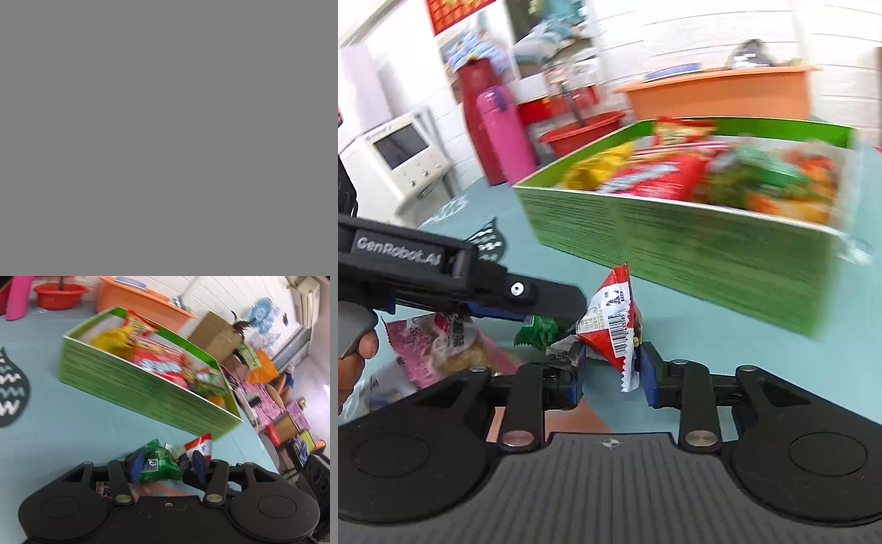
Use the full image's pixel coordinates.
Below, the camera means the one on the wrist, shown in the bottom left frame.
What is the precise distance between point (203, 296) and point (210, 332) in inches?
8.19

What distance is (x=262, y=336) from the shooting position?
1.081 meters

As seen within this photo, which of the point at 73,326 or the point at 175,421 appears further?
the point at 73,326

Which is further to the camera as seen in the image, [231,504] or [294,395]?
[294,395]

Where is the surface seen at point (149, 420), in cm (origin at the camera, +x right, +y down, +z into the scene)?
(-2.7, 0.4, 21.4)

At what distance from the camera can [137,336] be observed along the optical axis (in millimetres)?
217

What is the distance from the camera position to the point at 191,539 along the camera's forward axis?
0.039 meters

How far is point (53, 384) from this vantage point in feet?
0.513

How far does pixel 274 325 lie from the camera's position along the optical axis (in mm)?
987

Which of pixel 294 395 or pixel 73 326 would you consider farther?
pixel 294 395

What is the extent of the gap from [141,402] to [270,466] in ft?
1.263

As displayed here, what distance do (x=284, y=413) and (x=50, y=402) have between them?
9.309 ft

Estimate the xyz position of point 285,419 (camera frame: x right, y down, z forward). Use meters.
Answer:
(1.870, 0.022, 1.962)

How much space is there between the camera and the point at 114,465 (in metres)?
0.089

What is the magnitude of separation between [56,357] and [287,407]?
9.752 feet

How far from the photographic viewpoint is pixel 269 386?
5.392 ft

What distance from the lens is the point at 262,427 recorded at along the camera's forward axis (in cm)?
78.3
